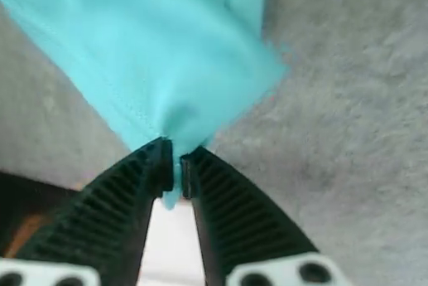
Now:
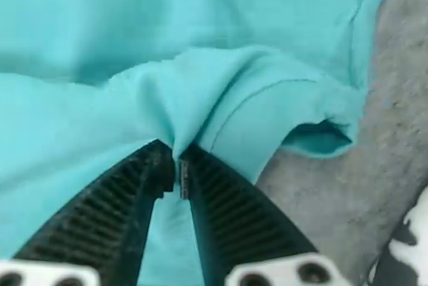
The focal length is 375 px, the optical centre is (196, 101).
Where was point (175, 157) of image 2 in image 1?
moved
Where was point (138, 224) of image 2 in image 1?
on the gripper
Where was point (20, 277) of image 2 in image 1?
on the gripper
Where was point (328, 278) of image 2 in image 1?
on the gripper
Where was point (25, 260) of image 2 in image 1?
on the gripper
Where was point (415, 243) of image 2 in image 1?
out of view
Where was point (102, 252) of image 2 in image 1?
on the gripper
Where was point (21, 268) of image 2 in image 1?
on the gripper
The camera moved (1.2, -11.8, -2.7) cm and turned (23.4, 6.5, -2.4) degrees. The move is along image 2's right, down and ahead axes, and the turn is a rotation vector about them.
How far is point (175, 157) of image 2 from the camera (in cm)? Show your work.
Match in image 1: it moved, so can't triangulate
Estimated depth ~ 13.0 cm
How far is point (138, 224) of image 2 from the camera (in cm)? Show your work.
Match in image 1: it moves with the camera, so can't triangulate
Estimated depth ~ 9.7 cm
